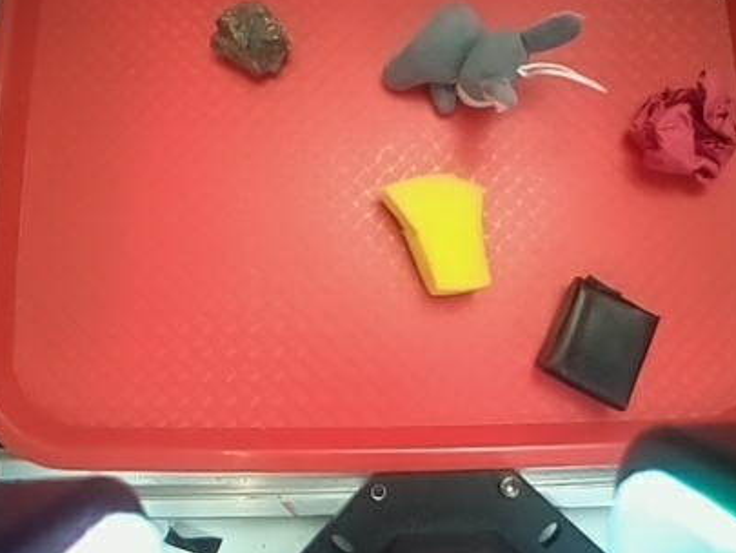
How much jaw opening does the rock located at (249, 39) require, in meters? I'd estimate 0.037m.
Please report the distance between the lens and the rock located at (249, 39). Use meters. It's roughly 0.284m from the lens.
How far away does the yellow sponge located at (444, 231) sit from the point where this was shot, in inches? About 10.3in.
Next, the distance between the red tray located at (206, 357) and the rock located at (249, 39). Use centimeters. Estimated: 15.3cm.
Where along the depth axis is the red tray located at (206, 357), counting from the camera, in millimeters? Depth: 283mm.
